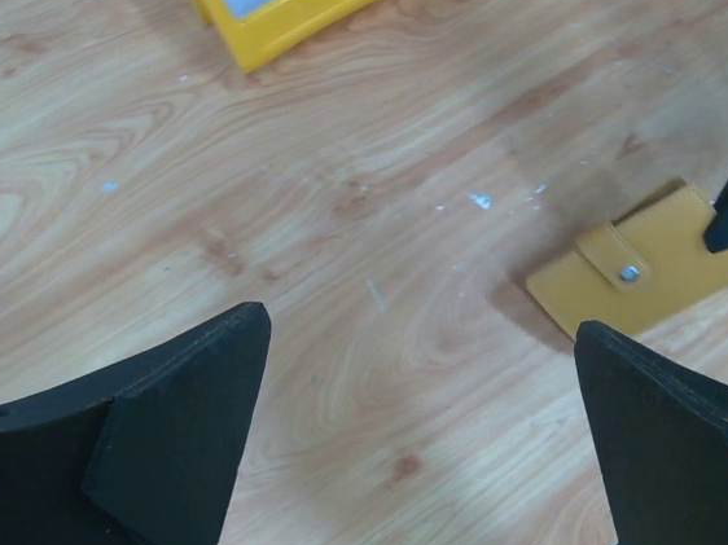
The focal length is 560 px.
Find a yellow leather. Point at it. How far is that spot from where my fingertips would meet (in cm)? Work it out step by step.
Where the fingertips would meet: pixel (411, 326), depth ≈ 14.9 cm
Yellow leather: pixel (649, 241), depth ≈ 29.2 cm
Forward = object depth − fingertip depth = 29.2 − 14.9 = 14.3 cm
Right of the fingertips ≈ 12.4 cm
Down from the fingertips ≈ -2.7 cm
Total distance = √(forward² + right² + down²) = √(14.3² + 12.4² + (-2.7)²) = 19.1 cm
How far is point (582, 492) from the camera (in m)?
0.344
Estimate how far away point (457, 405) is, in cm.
34.2
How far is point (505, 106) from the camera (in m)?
0.381
